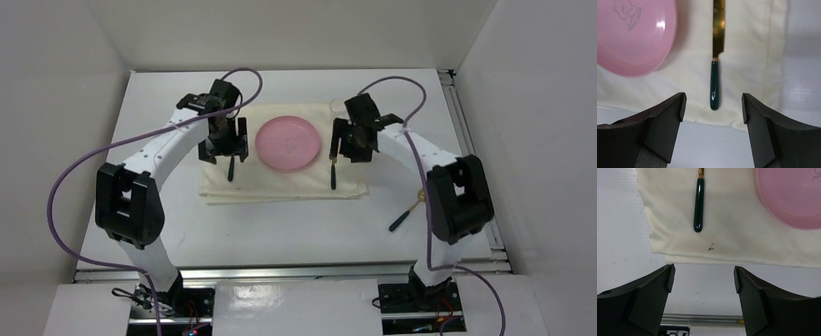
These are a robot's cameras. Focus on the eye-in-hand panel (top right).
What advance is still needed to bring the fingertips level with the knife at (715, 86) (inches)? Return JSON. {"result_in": 1.9}
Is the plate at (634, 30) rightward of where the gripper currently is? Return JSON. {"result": false}
